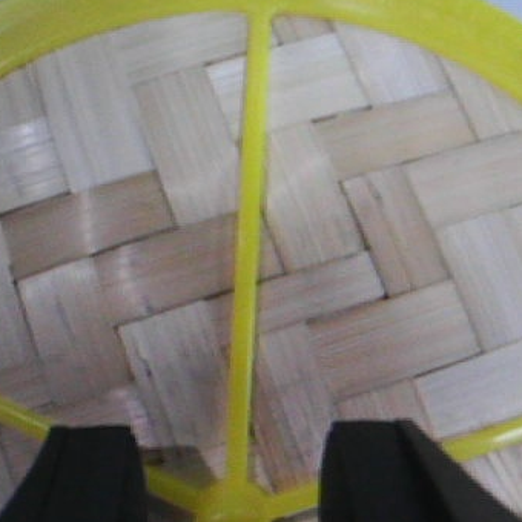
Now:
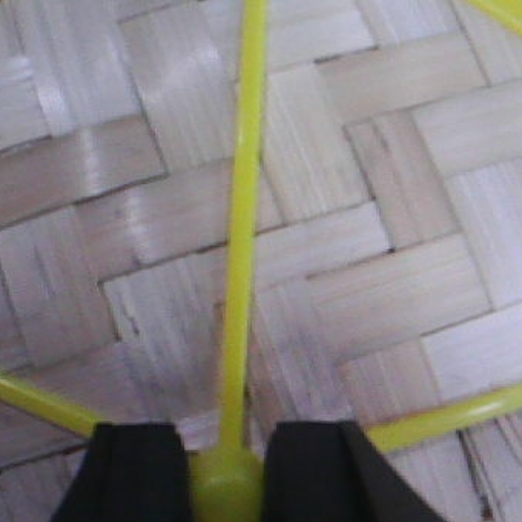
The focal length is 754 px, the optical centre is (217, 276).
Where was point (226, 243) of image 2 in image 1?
moved
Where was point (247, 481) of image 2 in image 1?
moved
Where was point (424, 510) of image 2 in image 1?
on the gripper
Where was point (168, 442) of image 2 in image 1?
on the gripper
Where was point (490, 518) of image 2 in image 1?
out of view
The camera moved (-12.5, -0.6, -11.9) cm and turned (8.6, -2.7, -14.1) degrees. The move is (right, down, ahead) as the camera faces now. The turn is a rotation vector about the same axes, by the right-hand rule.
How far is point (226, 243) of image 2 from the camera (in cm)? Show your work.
Match in image 1: it moved, so can't triangulate
Estimated depth ≈ 13.6 cm
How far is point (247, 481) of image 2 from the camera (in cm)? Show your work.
Match in image 1: it moved, so can't triangulate
Estimated depth ≈ 11.2 cm
